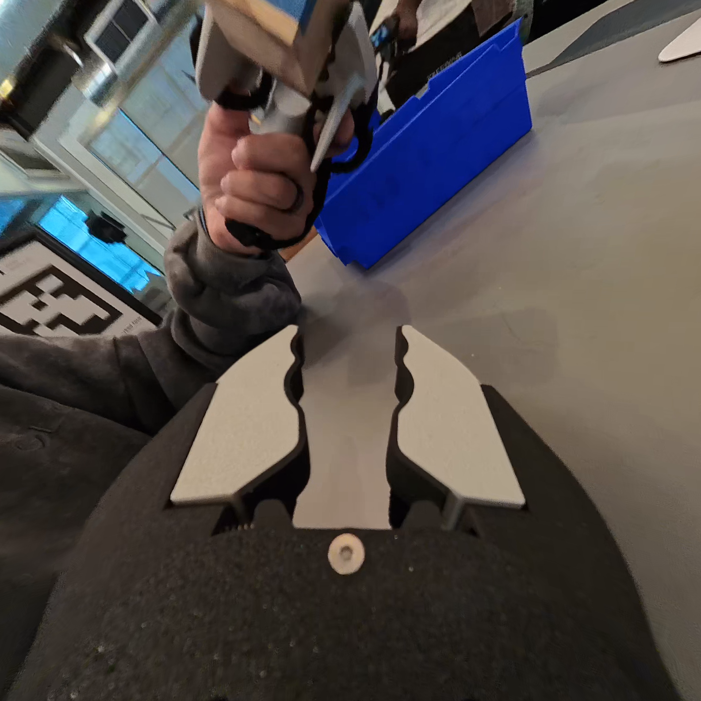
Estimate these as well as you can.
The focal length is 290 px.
Which is farther away in this picture, the blue bin at x=428, y=171 or the grey table at x=550, y=341?
A. the blue bin
B. the grey table
Answer: A
Find out if the grey sleeve at x=227, y=288 is farther than 65 cm from the camera
A. Yes
B. No
Answer: B
Estimate the distance that separates the grey table at x=550, y=341 and the blue bin at x=428, y=171.
A. 28.2 cm
B. 18.8 cm
Answer: A
Q: distance between the grey sleeve at x=227, y=288 and the point at x=524, y=200?
A. 30.3 cm
B. 3.5 cm
C. 7.1 cm
D. 14.7 cm
Answer: A
Range to the point at x=408, y=296?
A. 90.8 cm
B. 29.9 cm
C. 52.1 cm
Answer: B
What is the direct line distance between the point at x=62, y=532 and the point at x=39, y=69?
A. 78.9 cm
B. 535.6 cm
C. 282.9 cm
D. 149.5 cm
Answer: B
what is distance of the point at x=200, y=217 to the camera
A. 27.4 cm
B. 13.9 cm
Answer: A
How far is the point at x=524, y=200 from me, looking through this camera?
A. 44.2 cm
B. 70.8 cm
C. 27.6 cm
Answer: C
